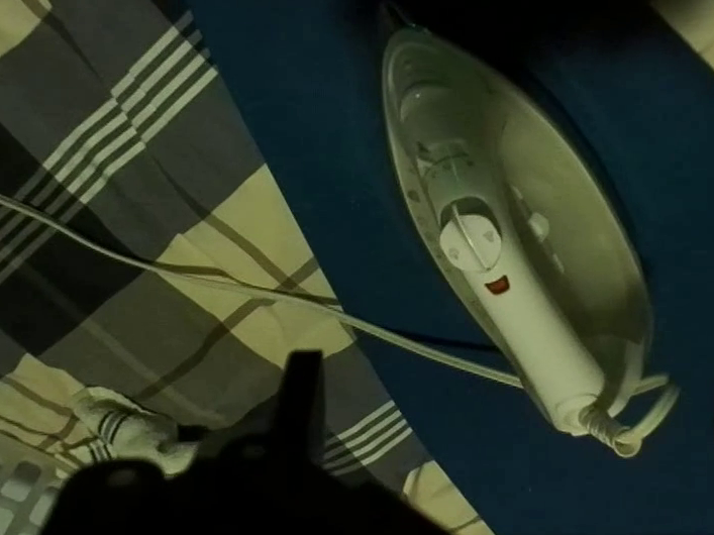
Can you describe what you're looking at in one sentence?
A pale clothes iron with a white cord rests on a dark blue surface beside plaid fabric, with a dark gripper silhouetted at the bottom of the view.
What's the z-distance of pixel (x=235, y=194) from the camera?
50.6 centimetres
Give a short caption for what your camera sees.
Iron resting on blue surface
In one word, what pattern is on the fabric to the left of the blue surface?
Plaid
